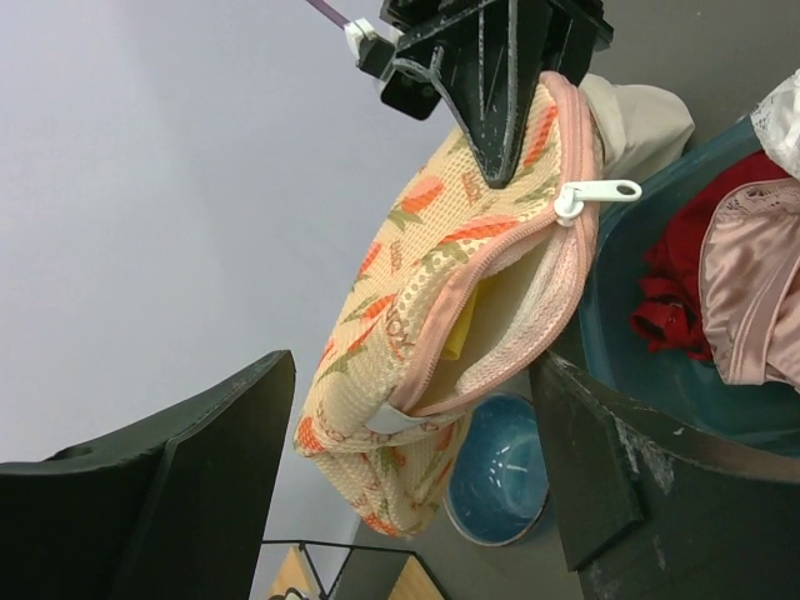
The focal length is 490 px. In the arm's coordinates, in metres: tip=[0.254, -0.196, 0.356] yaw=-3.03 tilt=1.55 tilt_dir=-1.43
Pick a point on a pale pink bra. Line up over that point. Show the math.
Pale pink bra: pixel (751, 244)
Spot straight below the gripper: (409, 363)
Error right in the picture ≈ 0.056 m
Error up in the picture ≈ 0.151 m
Picture right, in the arm's axes = (cos(yaw), sin(yaw)) = (cos(-3.03), sin(-3.03)) = (-0.994, -0.111)
Picture up, in the arm's axes = (-sin(yaw), cos(yaw)) = (0.111, -0.994)
Move = error right · picture right + error up · picture up = 0.056 · (-0.994, -0.111) + 0.151 · (0.111, -0.994) = (-0.039, -0.156) m
New position = tip + move = (0.254, -0.196) + (-0.039, -0.156) = (0.215, -0.352) m
Length of the move = √((-0.039)² + (-0.156)²) = 0.161 m
Lined up to begin with (within 0.02 m)? 0.161 ≥ 0.02, so no
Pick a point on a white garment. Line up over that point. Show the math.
White garment: pixel (645, 124)
Spot straight below the gripper: (409, 363)
Error right in the picture ≈ 0.035 m
Error up in the picture ≈ 0.318 m
Picture right, in the arm's axes = (cos(yaw), sin(yaw)) = (cos(-3.03), sin(-3.03)) = (-0.994, -0.111)
Picture up, in the arm's axes = (-sin(yaw), cos(yaw)) = (0.111, -0.994)
Move = error right · picture right + error up · picture up = 0.035 · (-0.994, -0.111) + 0.318 · (0.111, -0.994) = (0.001, -0.320) m
New position = tip + move = (0.254, -0.196) + (0.001, -0.320) = (0.255, -0.516) m
Length of the move = √(0.001² + (-0.320)²) = 0.320 m
Lined up to begin with (within 0.02 m)? 0.320 ≥ 0.02, so no
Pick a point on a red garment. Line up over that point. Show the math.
Red garment: pixel (665, 319)
Spot straight below the gripper: (409, 363)
Error right in the picture ≈ -0.032 m (measured parallel to the ground, though from here the point appears right of the landing spot)
Error up in the picture ≈ 0.163 m
Picture right, in the arm's axes = (cos(yaw), sin(yaw)) = (cos(-3.03), sin(-3.03)) = (-0.994, -0.111)
Picture up, in the arm's axes = (-sin(yaw), cos(yaw)) = (0.111, -0.994)
Move = error right · picture right + error up · picture up = -0.032 · (-0.994, -0.111) + 0.163 · (0.111, -0.994) = (0.050, -0.158) m
New position = tip + move = (0.254, -0.196) + (0.050, -0.158) = (0.304, -0.354) m
Length of the move = √(0.050² + (-0.158)²) = 0.166 m
Lined up to begin with (within 0.02 m)? 0.166 ≥ 0.02, so no
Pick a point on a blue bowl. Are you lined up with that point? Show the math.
Blue bowl: pixel (495, 499)
Spot straight below the gripper: (409, 363)
Error right in the picture ≈ -0.259 m (measured parallel to the ground, though from here the point appears right of the landing spot)
Error up in the picture ≈ 0.072 m (measured parallel to the ground, though from here the point appears below the landing spot)
Picture right, in the arm's axes = (cos(yaw), sin(yaw)) = (cos(-3.03), sin(-3.03)) = (-0.994, -0.111)
Picture up, in the arm's axes = (-sin(yaw), cos(yaw)) = (0.111, -0.994)
Move = error right · picture right + error up · picture up = -0.259 · (-0.994, -0.111) + 0.072 · (0.111, -0.994) = (0.265, -0.043) m
New position = tip + move = (0.254, -0.196) + (0.265, -0.043) = (0.519, -0.239) m
Length of the move = √(0.265² + (-0.043)²) = 0.268 m
Lined up (within 0.02 m)? 0.268 ≥ 0.02, so no
